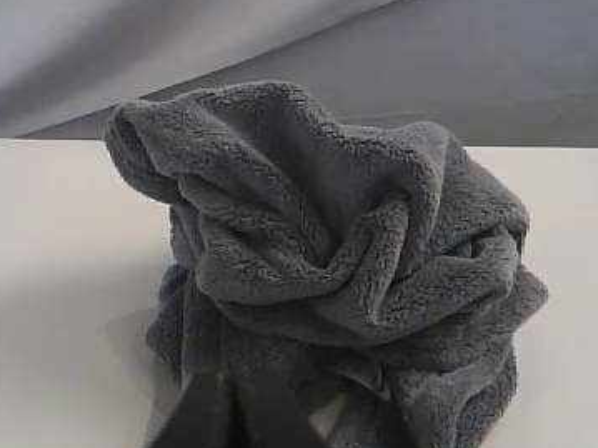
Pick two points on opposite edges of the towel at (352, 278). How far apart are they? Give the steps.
Actual span ~ 25.3 cm
Edge pixels: (107, 130), (515, 376)
Span in pixels = sqrt((515 - 107)**2 + (376 - 130)**2) = 476 px
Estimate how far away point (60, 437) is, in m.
0.40
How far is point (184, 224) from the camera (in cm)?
45.6
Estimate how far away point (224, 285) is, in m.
0.40
